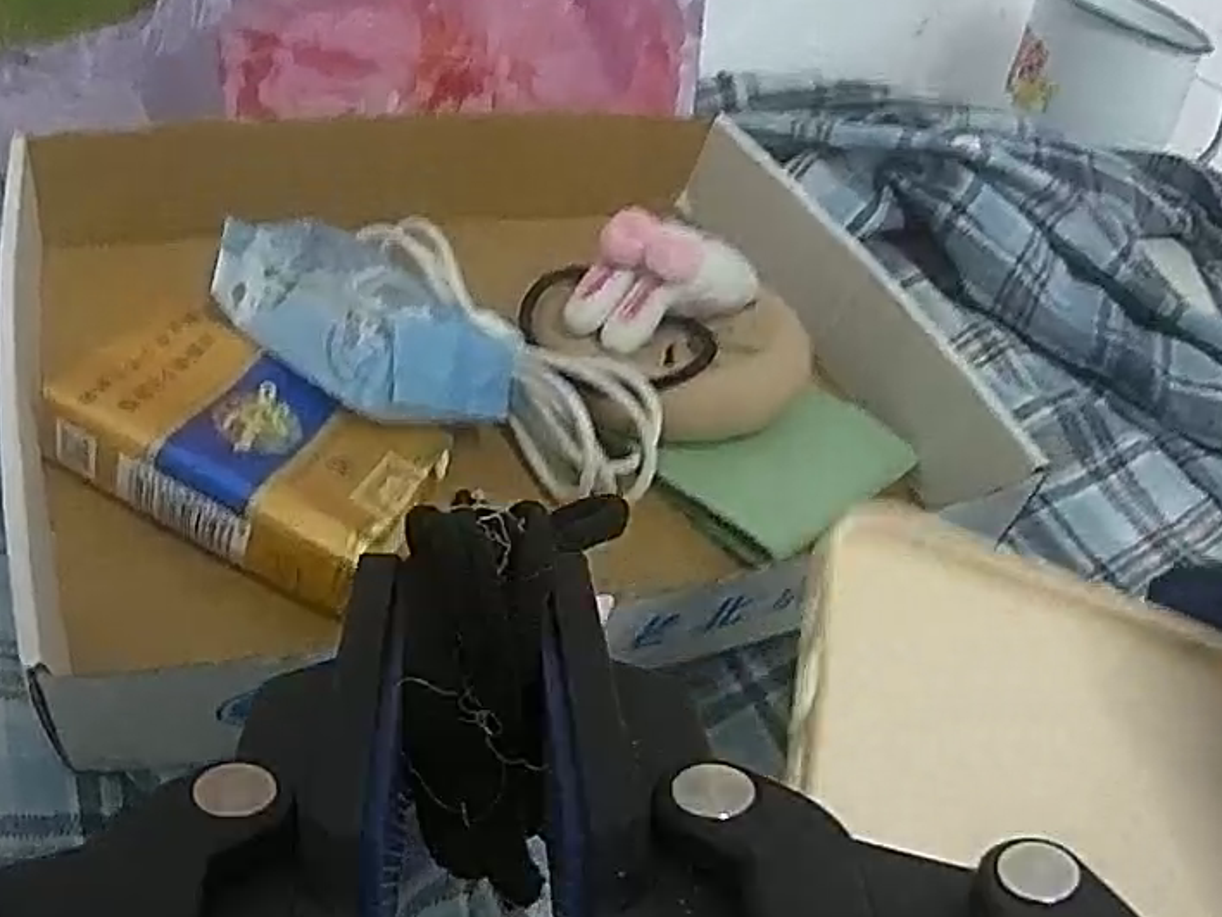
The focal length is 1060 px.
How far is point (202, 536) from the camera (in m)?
0.224
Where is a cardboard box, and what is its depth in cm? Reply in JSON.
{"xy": [100, 582], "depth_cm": 21.9}
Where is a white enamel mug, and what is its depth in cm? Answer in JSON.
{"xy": [1107, 61], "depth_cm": 43.8}
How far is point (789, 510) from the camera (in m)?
0.255
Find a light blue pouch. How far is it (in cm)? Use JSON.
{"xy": [340, 309], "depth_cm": 24.5}
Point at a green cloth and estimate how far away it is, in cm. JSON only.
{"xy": [772, 489], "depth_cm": 26.1}
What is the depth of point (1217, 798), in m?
0.140
